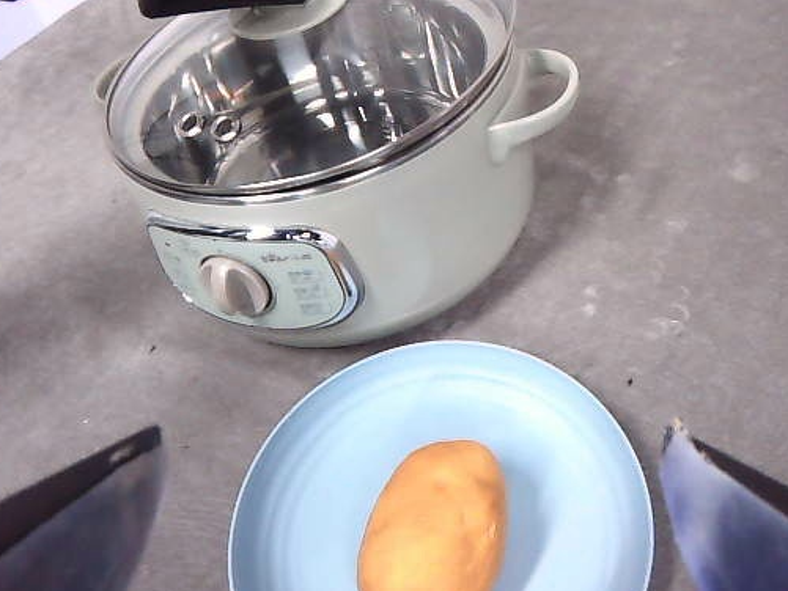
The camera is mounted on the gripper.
How far in front of the tool tip does the plate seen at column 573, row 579 sit along the approach axis, ignoring sideways offset (centimetres)? Digits only.

14.3

how far forward along the gripper's axis is the orange-brown oval potato relative to the finger tips
(Unit: centimetres) Digits only.

12.2

would 60 cm of forward travel leave the gripper short of the lid
(yes/no)

No.

Is the lid left or right of the robot hand?

left

Must the end effector translate rightward to align with the plate? (yes/no)

Yes.

End effector frame, image vertical: up or down toward the orange-brown oval potato?

down

According to the camera on the gripper, do we move up or down to point at the lid?

up

How far should you strafe to line up with the orange-brown oval potato (centimetres)? Digits only. Use signs: + is right.

+0.7

